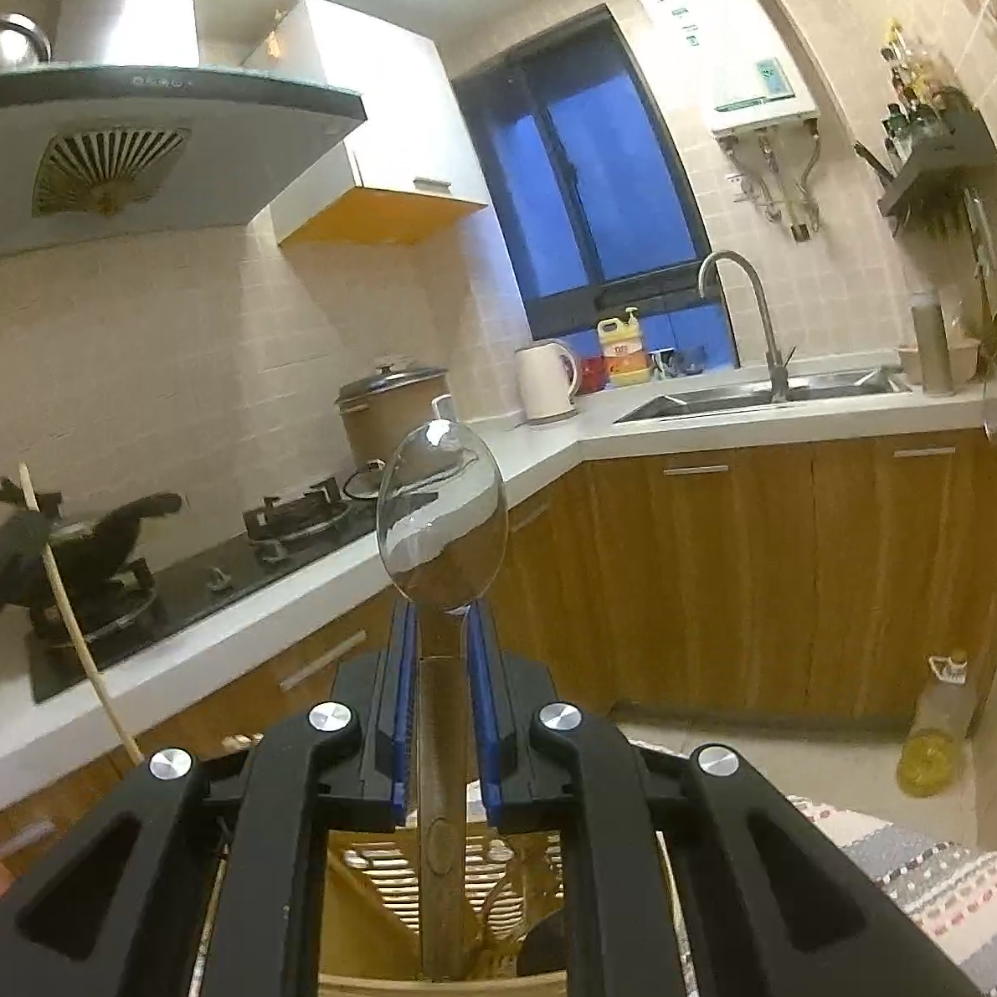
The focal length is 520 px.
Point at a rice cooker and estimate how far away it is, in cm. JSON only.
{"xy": [392, 415], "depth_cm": 110.7}
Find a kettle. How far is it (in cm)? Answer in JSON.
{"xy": [547, 382], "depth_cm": 150.6}
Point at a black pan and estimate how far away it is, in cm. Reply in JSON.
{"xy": [111, 537], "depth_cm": 58.7}
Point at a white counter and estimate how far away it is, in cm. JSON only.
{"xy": [530, 461], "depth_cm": 102.2}
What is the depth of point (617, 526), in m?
1.139
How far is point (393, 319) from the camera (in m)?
1.547
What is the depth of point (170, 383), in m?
1.033
